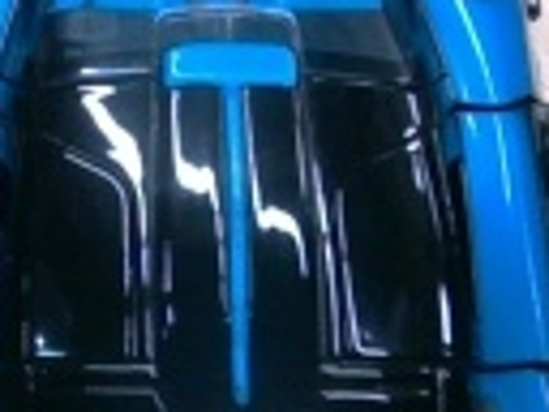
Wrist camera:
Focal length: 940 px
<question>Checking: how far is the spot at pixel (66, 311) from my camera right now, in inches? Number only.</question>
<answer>3.0</answer>
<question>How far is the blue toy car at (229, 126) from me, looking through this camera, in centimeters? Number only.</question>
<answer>7.7</answer>
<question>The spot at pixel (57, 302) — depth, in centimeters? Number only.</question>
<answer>7.7</answer>
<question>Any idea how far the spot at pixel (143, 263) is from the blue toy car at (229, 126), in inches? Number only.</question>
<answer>0.5</answer>
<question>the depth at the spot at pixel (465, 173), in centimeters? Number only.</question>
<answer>8.4</answer>
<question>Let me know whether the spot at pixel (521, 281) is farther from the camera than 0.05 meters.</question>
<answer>yep</answer>
